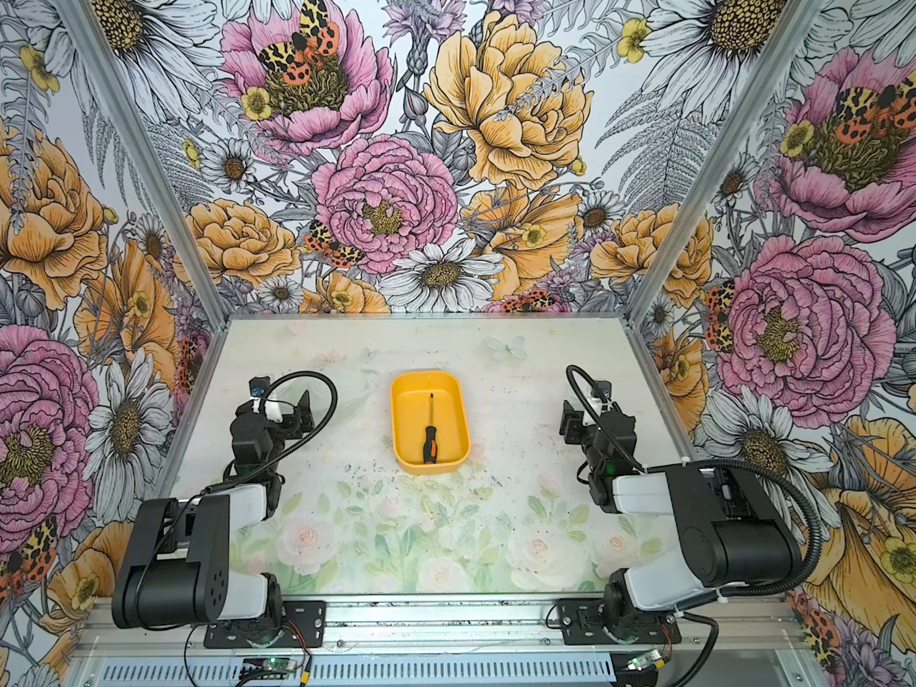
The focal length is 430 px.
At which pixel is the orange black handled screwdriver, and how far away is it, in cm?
(431, 447), 93.9 cm
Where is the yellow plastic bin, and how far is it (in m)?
(410, 396), 1.053 m
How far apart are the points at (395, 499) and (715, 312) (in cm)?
80.9
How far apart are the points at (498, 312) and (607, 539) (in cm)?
66.7
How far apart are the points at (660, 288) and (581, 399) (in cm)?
67.2
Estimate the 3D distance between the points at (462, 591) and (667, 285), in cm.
90.5
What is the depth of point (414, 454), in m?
0.951
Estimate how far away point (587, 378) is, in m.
0.769
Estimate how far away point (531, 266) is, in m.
1.154
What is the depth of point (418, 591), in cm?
79.2
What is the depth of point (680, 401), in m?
1.084
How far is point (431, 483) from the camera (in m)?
0.925
